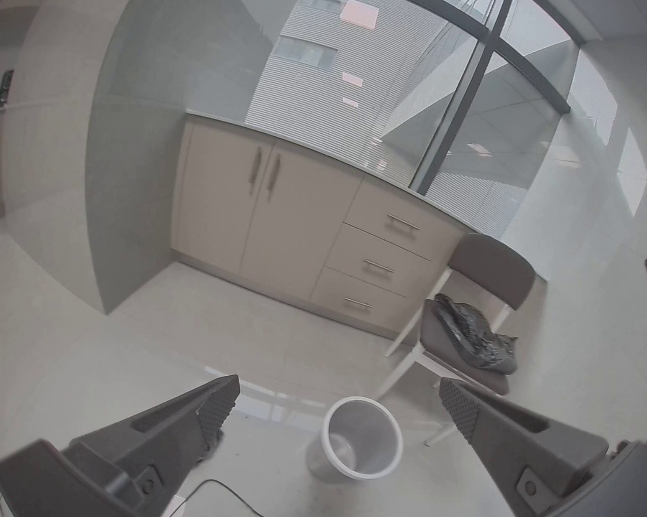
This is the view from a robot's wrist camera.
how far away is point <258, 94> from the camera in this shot roughly 113.2 centimeters
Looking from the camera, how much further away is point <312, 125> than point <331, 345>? roughly 18.2 centimeters
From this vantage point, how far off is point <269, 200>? roughly 87.7 centimeters
